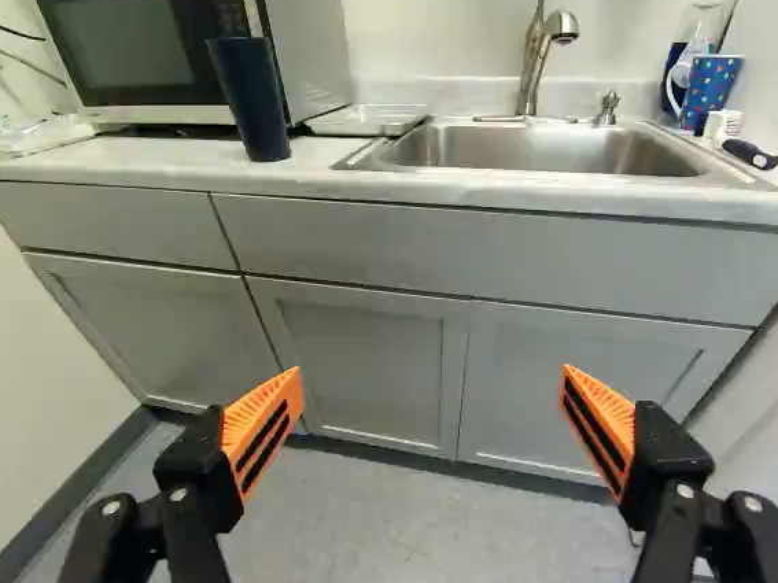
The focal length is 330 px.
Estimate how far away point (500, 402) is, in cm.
73.3
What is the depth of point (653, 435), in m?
0.12
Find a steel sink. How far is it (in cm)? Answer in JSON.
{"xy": [539, 150], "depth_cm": 82.8}
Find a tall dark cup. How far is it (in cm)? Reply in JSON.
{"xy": [253, 102], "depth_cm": 49.8}
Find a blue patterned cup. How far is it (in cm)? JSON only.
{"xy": [711, 93], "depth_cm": 67.1}
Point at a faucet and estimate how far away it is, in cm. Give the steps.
Pixel: (538, 52)
Opposite edges: (530, 116), (558, 10)
Size in the image = sqrt((558 - 530)**2 + (116 - 10)**2) = 110 px
True size ~ 23.2 cm
Depth = focal length * true size / size in the image = 330 * 23.2 / 110 = 69.6 cm
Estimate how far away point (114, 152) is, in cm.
62.2
